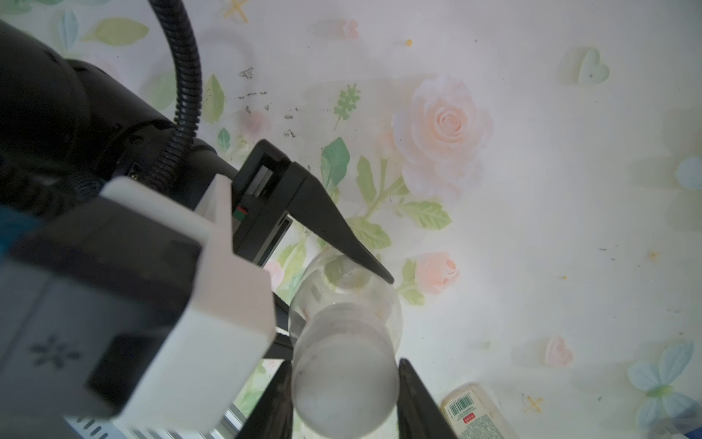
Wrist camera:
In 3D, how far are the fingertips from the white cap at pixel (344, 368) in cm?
1.3 cm
